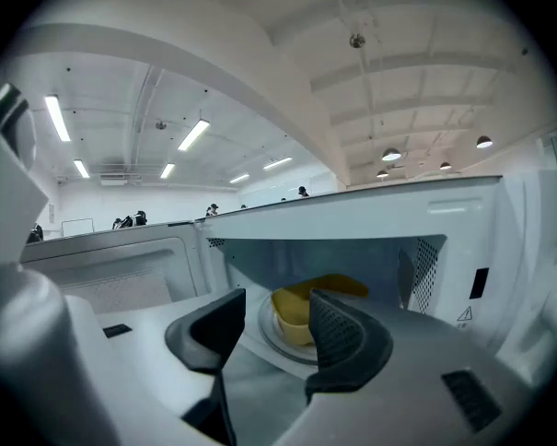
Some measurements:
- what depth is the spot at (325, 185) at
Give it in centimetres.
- 540.0 centimetres from the camera.
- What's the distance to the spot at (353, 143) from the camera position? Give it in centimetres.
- It's roughly 448.1 centimetres from the lens.
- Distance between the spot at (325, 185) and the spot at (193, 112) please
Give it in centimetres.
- Best guess: 502.9 centimetres.
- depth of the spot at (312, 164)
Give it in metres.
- Looks like 5.446 metres.
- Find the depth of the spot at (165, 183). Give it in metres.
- Depth: 4.629 metres.
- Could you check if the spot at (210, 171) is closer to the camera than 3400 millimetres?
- No.
